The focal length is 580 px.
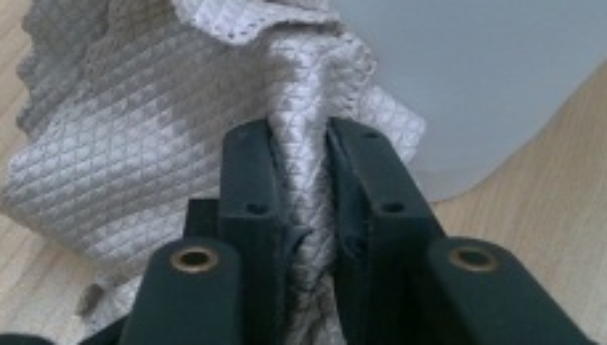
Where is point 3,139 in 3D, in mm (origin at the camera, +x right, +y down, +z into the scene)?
(-81, -9, 148)

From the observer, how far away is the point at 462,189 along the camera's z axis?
0.521 ft

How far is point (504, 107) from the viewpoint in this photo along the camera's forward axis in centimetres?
12.4

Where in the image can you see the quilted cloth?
[168,83]

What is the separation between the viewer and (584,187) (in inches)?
6.66

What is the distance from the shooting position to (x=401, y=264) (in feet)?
0.240

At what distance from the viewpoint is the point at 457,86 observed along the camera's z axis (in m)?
0.118

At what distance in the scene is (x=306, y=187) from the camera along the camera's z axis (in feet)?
0.301

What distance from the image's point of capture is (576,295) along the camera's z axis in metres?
0.155

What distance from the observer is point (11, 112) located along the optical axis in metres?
0.151
